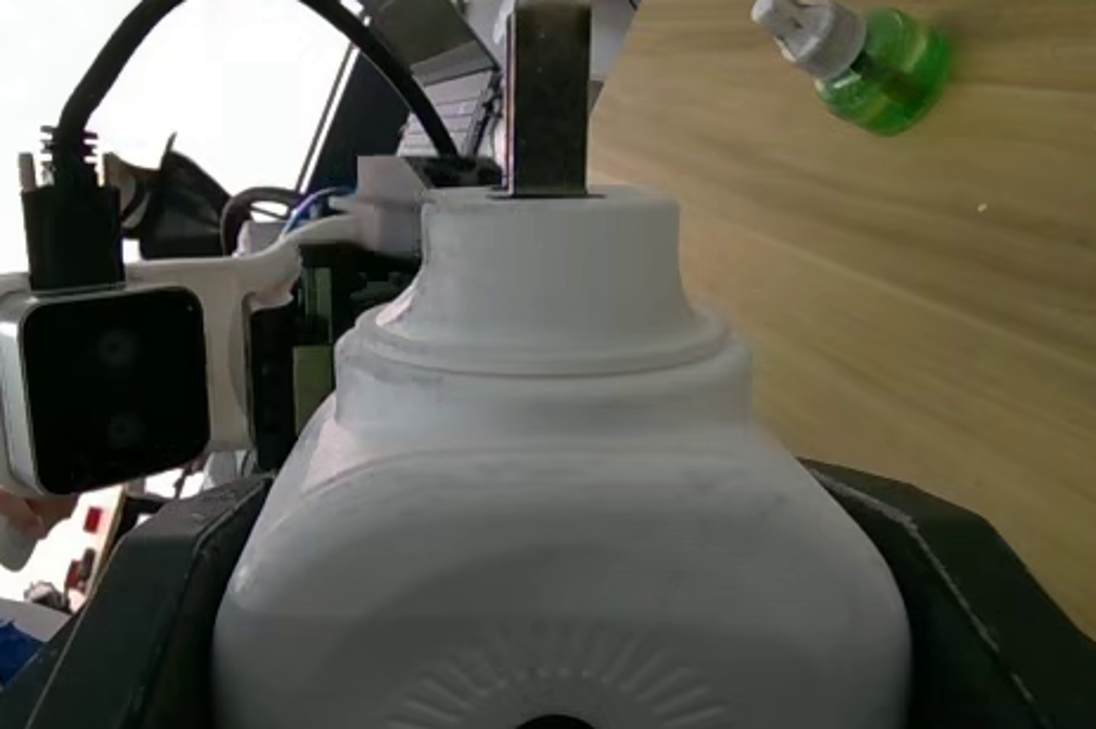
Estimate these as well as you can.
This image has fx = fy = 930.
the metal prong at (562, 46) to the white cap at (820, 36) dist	13 inches.
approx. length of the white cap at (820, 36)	2 inches.
